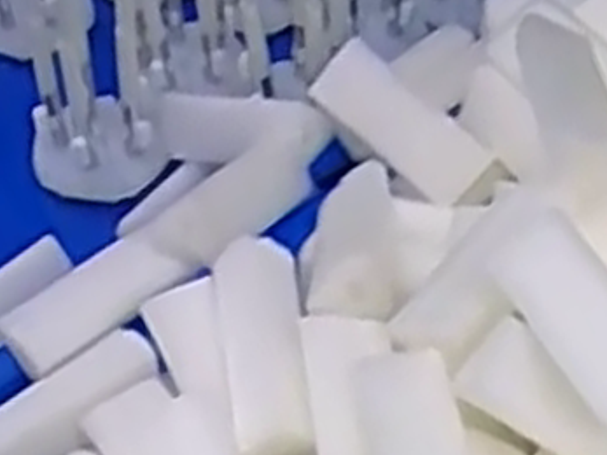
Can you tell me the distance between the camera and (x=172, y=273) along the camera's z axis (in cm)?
30.1

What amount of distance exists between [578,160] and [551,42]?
3.3cm

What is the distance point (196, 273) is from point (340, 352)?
1.73 inches

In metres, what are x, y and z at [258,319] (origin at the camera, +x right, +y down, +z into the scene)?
(-0.010, 0.020, 0.293)

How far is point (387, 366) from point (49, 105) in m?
0.146

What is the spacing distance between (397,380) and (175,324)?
55mm

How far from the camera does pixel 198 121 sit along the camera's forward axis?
1.170 ft

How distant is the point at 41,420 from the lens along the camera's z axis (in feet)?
0.925

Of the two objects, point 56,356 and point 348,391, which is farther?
point 56,356

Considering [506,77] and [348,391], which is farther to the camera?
[506,77]

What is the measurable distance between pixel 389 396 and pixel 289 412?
0.025 meters

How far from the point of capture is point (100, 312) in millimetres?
301

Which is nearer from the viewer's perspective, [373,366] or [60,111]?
[373,366]

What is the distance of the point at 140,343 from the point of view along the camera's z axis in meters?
0.292

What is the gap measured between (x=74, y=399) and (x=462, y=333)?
0.279ft

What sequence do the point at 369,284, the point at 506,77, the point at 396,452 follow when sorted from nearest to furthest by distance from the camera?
the point at 396,452
the point at 369,284
the point at 506,77

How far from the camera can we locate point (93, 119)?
37.8 centimetres

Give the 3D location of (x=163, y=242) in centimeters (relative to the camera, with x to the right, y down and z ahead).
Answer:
(-3.2, 0.3, 30.3)

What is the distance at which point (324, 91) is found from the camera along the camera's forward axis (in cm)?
33.1

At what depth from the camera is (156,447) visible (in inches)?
10.74

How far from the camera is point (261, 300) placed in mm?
295

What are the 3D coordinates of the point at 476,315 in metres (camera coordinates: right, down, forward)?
(0.034, 0.017, 0.263)

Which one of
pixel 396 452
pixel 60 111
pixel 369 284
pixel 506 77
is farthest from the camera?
pixel 60 111
